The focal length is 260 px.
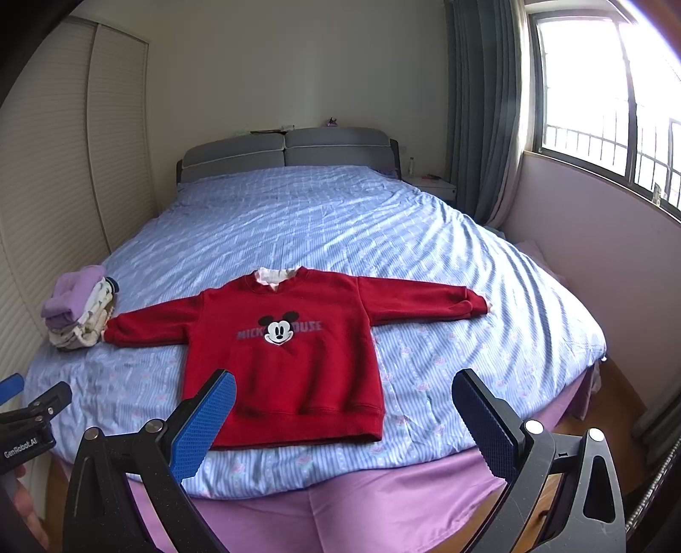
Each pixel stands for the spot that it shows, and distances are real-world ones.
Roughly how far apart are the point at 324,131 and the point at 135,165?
5.667 feet

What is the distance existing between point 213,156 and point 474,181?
2195 mm

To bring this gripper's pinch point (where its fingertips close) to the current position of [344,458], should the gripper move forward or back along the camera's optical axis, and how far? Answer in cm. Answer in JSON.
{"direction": "forward", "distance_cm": 18.2}

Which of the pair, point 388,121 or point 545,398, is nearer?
point 545,398

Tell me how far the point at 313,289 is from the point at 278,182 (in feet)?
3.918

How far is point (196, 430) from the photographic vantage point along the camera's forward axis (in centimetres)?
7.4

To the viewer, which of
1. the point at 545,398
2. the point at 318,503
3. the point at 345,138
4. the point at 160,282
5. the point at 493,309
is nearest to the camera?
the point at 318,503

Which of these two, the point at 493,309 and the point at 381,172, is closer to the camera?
the point at 493,309

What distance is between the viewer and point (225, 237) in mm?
877

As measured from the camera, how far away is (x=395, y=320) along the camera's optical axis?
534mm

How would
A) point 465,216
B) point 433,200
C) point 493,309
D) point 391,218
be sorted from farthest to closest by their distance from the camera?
point 433,200 → point 465,216 → point 391,218 → point 493,309

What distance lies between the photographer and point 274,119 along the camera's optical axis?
1.897m

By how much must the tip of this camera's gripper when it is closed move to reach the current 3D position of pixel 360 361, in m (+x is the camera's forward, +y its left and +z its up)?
(0.316, -0.028, -0.082)

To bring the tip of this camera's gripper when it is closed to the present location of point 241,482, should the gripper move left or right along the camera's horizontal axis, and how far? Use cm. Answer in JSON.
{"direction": "left", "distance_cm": 14.6}

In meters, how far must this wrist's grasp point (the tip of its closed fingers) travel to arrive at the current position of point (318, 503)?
0.268

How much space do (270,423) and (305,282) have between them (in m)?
0.344

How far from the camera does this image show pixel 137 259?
0.779 m

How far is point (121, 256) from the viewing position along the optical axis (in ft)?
2.714

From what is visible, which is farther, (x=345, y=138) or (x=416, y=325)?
(x=345, y=138)

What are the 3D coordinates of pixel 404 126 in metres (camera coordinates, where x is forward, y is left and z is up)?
(2.106, -0.576, 1.593)

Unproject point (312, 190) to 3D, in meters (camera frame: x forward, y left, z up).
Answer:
(1.463, 0.186, 0.605)

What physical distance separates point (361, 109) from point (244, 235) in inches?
74.94

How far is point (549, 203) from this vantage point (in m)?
1.228

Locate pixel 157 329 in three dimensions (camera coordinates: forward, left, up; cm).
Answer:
(48.5, 42.7, -8.2)

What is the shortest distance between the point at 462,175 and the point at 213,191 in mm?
2023

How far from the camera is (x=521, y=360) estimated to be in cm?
44.2

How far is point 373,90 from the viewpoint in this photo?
1.875 m
